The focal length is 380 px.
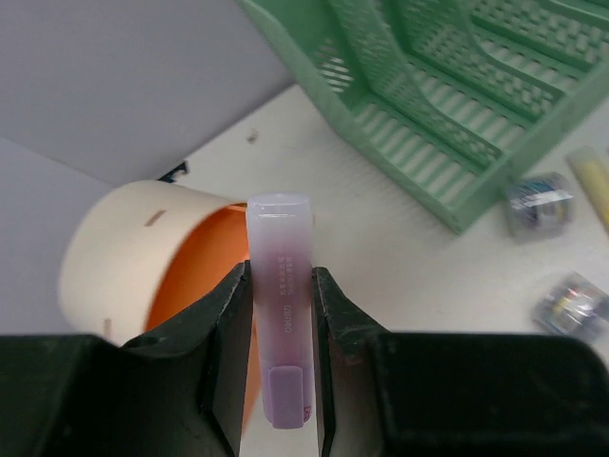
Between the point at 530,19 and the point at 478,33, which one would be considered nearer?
the point at 530,19

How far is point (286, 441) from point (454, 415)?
52.5cm

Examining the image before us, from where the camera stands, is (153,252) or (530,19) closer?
(153,252)

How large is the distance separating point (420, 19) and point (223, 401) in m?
0.53

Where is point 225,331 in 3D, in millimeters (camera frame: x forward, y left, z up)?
(88, 17, -23)

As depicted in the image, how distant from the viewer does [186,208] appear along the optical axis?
0.37 metres

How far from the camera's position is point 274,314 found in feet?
0.49

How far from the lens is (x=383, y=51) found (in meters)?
0.41

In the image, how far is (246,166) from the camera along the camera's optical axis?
2.185 ft

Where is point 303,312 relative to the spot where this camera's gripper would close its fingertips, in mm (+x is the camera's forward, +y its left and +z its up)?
(0, -8, -15)

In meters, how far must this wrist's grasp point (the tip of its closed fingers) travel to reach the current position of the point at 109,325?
0.27

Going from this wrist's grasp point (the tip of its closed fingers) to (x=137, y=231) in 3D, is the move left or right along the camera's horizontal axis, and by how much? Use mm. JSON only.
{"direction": "left", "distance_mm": 153}

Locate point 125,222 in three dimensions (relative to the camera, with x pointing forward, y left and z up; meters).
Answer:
(0.387, 0.179, 0.010)

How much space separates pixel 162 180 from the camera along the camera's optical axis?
0.77 metres

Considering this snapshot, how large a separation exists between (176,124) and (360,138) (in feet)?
1.20

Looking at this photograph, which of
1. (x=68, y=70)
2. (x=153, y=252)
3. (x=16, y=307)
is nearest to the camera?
(x=153, y=252)

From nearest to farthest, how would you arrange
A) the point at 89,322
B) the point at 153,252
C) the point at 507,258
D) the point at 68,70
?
1. the point at 153,252
2. the point at 89,322
3. the point at 507,258
4. the point at 68,70

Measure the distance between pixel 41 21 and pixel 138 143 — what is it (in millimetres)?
240

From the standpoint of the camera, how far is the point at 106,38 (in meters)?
0.50

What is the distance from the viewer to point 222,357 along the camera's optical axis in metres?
0.09

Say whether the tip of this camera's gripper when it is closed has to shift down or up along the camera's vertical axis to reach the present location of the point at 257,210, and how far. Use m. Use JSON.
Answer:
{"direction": "up", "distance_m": 0.024}

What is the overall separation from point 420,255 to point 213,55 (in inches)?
16.82

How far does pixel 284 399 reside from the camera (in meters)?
0.16

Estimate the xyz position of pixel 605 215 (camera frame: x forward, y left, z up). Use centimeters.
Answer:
(38.5, -32.1, 1.7)

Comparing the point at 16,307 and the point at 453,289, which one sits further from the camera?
the point at 16,307

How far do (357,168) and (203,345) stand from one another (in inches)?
20.02

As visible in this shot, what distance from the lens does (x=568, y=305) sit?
1.118 feet
